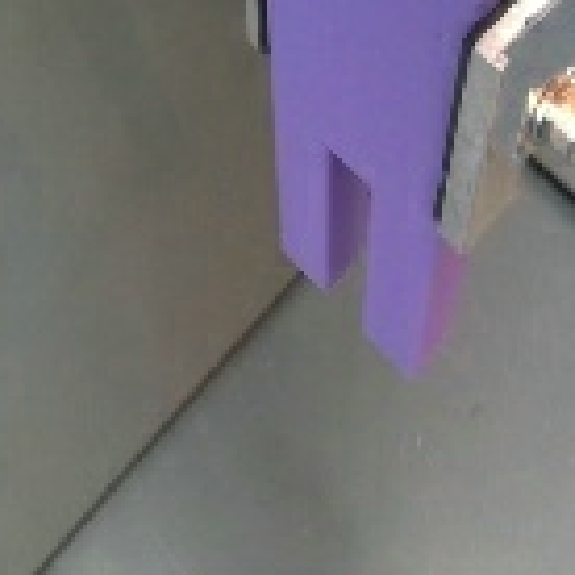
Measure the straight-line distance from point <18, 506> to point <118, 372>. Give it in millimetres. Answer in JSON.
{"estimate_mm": 54}
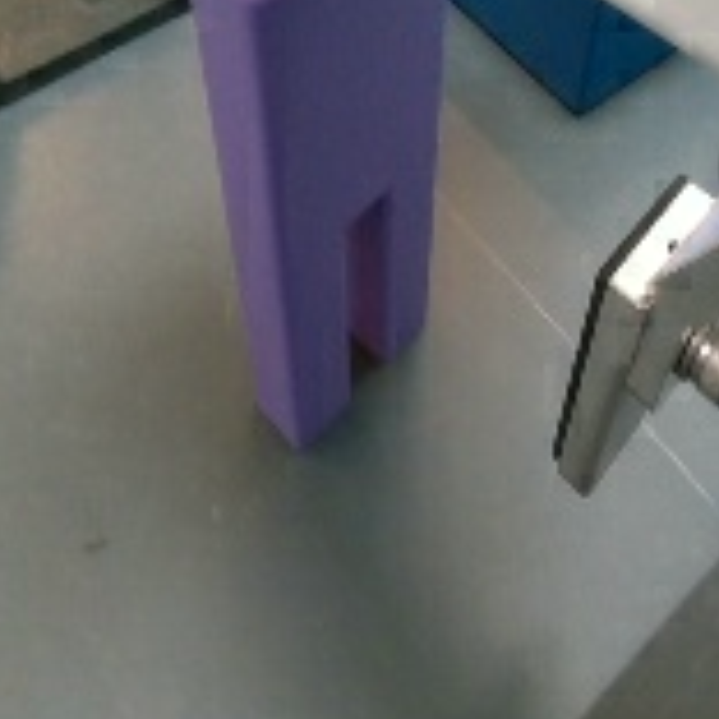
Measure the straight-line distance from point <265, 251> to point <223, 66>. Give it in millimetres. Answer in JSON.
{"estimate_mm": 32}
